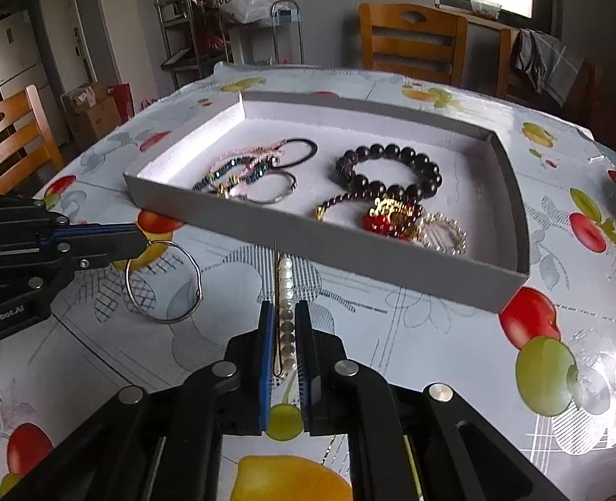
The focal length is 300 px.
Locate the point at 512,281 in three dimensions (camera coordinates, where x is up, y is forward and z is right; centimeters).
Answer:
(-1.7, 13.2, 10.9)

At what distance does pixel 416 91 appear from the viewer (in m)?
0.409

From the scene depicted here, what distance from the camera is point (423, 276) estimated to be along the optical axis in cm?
15.6

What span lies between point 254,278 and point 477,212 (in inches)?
6.92

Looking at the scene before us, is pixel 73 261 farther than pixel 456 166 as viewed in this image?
No

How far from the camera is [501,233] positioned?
184 millimetres

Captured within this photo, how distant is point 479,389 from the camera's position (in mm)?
125

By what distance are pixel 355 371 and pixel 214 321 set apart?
4.13 inches

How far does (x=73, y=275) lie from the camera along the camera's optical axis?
4.30 inches

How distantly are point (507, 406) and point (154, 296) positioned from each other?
0.709ft

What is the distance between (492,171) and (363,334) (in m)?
0.197

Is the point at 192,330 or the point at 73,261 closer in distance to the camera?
the point at 73,261

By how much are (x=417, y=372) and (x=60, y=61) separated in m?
3.493

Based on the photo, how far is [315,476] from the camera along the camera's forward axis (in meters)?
0.104

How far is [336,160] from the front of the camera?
0.263 metres

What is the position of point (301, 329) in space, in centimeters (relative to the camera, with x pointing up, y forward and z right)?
(-2.7, 10.0, -0.2)

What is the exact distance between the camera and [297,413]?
125 millimetres

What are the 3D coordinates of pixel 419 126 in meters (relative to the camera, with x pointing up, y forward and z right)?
(0.123, 0.271, 0.115)

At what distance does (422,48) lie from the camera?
2.879 feet

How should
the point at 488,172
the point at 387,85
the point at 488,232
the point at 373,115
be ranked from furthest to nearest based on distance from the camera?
the point at 387,85 → the point at 373,115 → the point at 488,172 → the point at 488,232

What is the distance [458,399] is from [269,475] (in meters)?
0.090

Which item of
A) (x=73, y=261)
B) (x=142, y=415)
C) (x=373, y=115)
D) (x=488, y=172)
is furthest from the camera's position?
(x=373, y=115)

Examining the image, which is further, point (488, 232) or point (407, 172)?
point (407, 172)
